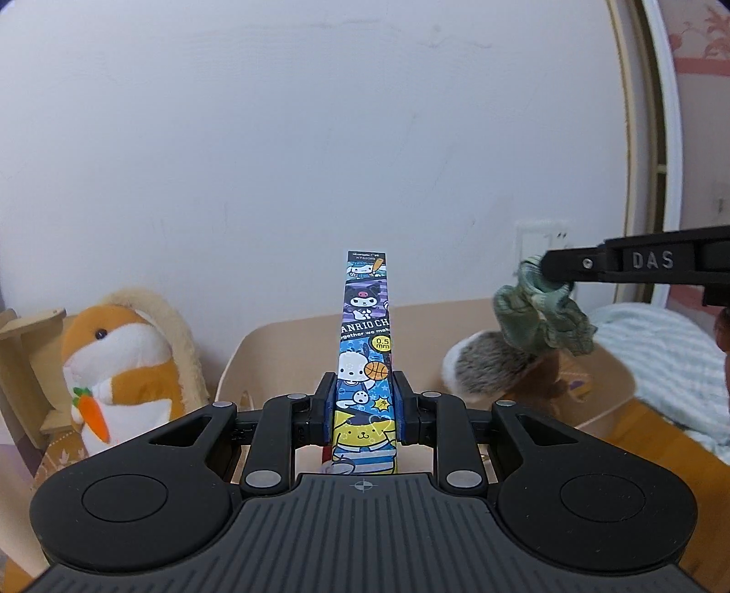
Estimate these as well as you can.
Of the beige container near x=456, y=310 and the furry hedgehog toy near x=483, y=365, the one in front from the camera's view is the furry hedgehog toy.
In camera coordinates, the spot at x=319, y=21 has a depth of 31 cm.
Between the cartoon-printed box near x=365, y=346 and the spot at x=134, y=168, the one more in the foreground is the cartoon-printed box near x=365, y=346.
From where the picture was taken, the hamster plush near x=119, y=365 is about 22 cm away.
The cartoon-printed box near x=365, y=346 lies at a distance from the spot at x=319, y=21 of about 40 cm.
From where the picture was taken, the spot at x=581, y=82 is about 46 cm away.
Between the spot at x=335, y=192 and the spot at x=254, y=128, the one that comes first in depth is the spot at x=254, y=128.
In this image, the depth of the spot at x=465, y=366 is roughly 27 cm.
